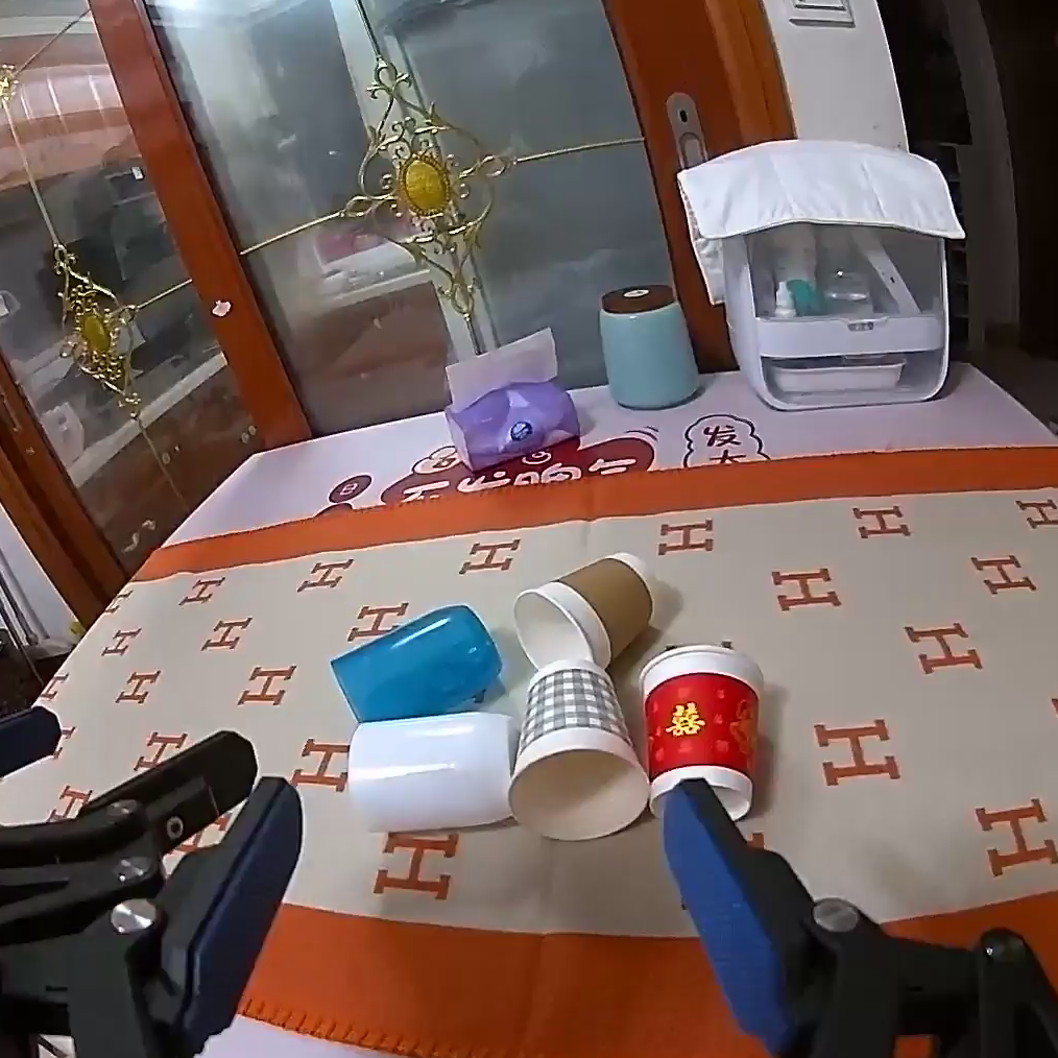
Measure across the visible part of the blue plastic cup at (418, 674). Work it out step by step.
Physical size ~ 10.1 cm
Edge pixels: (348, 705), (492, 642)
Apparent size = sqrt((492 - 348)**2 + (705 - 642)**2) = 157 px
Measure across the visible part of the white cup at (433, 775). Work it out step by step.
Physical size ~ 6.5 cm
Edge pixels: (428, 716), (438, 830)
Apparent size = sqrt((438 - 428)**2 + (830 - 716)**2) = 114 px
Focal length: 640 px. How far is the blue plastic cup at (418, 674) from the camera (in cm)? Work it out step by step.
Distance from the camera = focal length * physical size / apparent size = 640 * 10.1 / 157 = 41.2 cm
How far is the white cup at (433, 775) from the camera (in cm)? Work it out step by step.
Distance from the camera = focal length * physical size / apparent size = 640 * 6.5 / 114 = 36.5 cm
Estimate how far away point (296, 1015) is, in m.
0.286
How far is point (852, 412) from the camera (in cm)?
59.5
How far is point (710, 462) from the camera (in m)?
0.589
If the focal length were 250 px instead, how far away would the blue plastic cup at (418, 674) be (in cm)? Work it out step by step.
Distance from the camera = focal length * physical size / apparent size = 250 * 10.1 / 157 = 16.1 cm
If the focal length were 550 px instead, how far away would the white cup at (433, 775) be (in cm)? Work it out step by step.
Distance from the camera = focal length * physical size / apparent size = 550 * 6.5 / 114 = 31.4 cm
